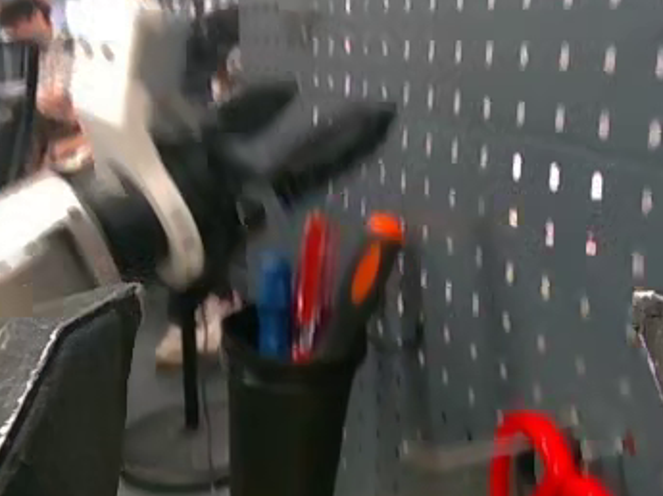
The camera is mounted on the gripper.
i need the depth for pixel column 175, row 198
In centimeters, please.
30.7
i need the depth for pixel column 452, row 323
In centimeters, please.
39.6
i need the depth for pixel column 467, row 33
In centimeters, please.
35.4
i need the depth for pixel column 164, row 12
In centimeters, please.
29.6
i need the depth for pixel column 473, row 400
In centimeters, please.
38.8
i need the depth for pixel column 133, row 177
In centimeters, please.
29.7
